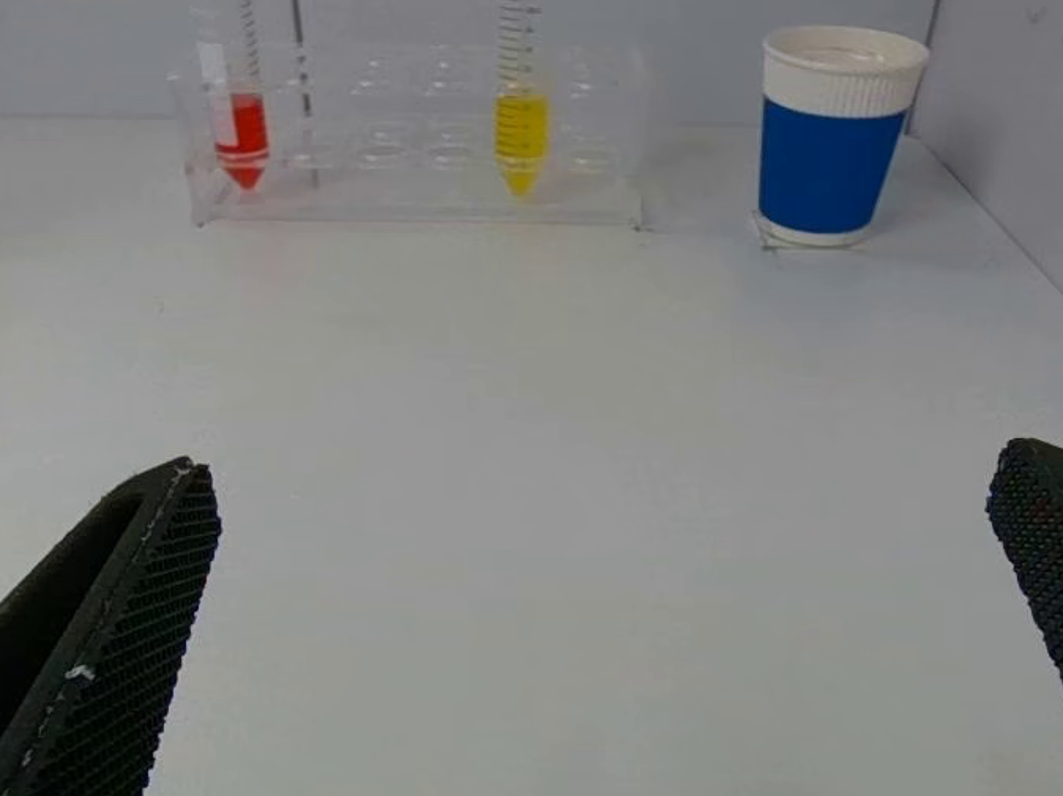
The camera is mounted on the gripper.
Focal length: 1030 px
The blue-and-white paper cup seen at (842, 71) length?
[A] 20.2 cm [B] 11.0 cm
B

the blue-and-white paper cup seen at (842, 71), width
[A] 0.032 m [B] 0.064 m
B

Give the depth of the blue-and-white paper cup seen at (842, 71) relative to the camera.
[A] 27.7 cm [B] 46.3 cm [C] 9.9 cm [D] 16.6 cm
B

